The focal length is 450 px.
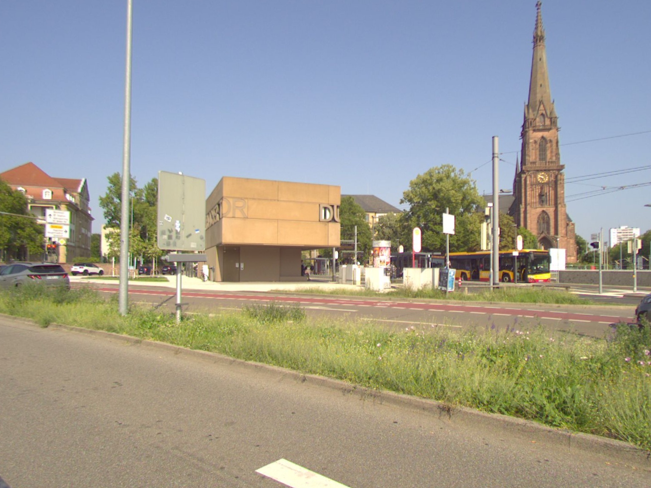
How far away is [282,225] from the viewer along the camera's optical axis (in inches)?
1346

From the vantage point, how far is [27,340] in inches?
358

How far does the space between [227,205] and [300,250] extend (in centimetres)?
831

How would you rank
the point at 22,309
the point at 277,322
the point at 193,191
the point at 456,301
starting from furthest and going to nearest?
the point at 456,301 → the point at 22,309 → the point at 193,191 → the point at 277,322

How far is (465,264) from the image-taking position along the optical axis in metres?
46.5

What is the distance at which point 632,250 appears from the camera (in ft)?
88.6

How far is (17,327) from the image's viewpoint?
10.8 m

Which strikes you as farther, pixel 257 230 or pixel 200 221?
pixel 257 230

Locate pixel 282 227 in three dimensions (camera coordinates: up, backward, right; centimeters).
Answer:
(118, -3418, -321)

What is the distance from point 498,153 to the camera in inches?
794

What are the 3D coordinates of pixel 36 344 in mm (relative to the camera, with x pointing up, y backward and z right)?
(-1785, -8484, -5271)

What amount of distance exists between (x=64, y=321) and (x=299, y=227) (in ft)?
81.9

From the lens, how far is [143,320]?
31.8 feet

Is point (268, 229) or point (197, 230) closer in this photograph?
point (197, 230)

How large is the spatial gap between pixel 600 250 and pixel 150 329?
2564 centimetres

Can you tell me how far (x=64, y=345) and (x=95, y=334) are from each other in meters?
0.63

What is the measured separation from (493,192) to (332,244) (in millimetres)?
17111

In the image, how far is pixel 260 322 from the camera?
9.16 meters

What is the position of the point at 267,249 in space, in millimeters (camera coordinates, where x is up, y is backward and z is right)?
(-436, -37338, -4758)

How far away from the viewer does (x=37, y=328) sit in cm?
1063

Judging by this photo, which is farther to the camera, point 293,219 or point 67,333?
point 293,219

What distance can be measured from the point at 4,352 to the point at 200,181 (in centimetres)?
482

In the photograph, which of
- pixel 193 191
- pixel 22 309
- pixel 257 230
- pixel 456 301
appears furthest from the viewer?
pixel 257 230
